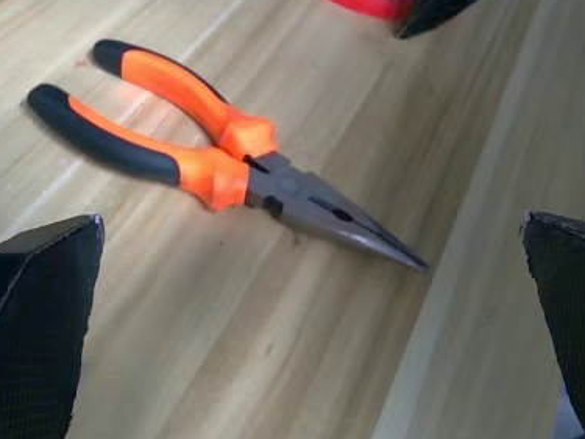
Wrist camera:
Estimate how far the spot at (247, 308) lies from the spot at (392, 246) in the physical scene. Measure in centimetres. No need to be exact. Approx. 6 cm
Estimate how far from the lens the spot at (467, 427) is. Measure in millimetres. Approx. 205 mm
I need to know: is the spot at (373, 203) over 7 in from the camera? Yes
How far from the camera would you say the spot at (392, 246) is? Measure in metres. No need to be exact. Approx. 0.23 m
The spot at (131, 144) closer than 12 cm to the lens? No
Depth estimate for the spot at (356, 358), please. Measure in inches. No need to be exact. Approx. 8 in
